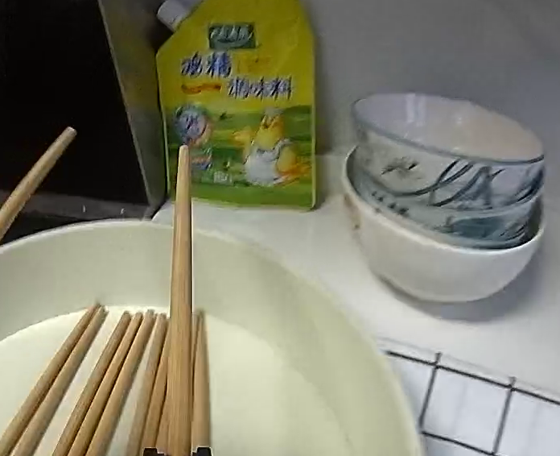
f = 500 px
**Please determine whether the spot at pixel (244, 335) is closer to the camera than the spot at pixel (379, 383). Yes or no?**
No

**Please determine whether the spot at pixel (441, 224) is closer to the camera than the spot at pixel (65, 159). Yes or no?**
Yes

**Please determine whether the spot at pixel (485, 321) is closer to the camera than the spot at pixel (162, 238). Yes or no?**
No

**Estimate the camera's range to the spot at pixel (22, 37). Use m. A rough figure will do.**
0.32 metres

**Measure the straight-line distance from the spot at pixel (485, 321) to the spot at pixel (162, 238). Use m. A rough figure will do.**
0.22 metres

